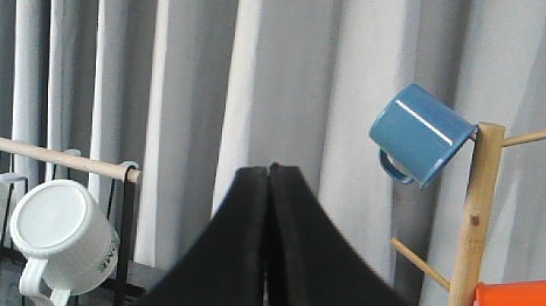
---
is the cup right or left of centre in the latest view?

left

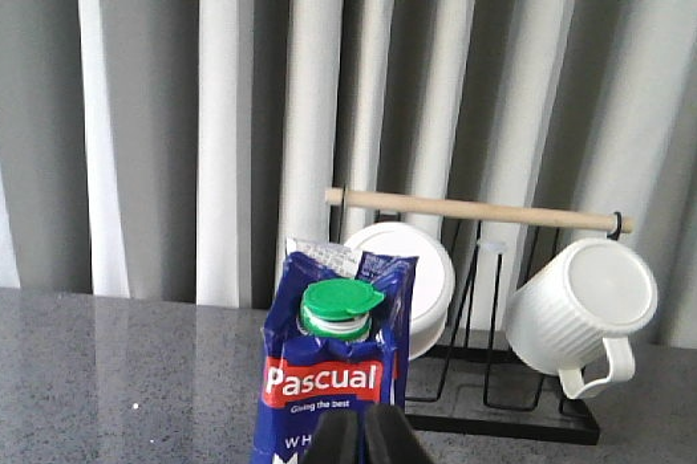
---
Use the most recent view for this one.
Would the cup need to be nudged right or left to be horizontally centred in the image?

left

